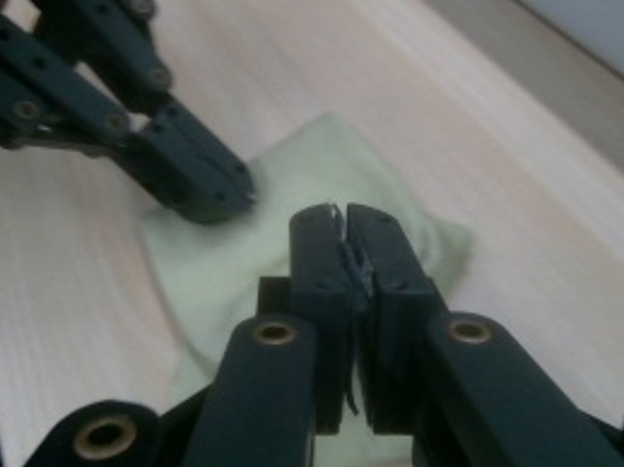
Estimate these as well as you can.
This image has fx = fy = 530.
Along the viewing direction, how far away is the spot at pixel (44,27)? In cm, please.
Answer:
about 15.5 centimeters
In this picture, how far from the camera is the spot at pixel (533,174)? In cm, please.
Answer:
about 18.4 centimeters
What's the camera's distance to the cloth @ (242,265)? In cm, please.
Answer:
about 17.5 centimeters
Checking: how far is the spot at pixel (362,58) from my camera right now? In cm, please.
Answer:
about 21.9 centimeters
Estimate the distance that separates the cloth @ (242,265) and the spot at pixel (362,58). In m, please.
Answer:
about 0.105 meters
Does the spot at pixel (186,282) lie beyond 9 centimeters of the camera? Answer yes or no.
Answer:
yes
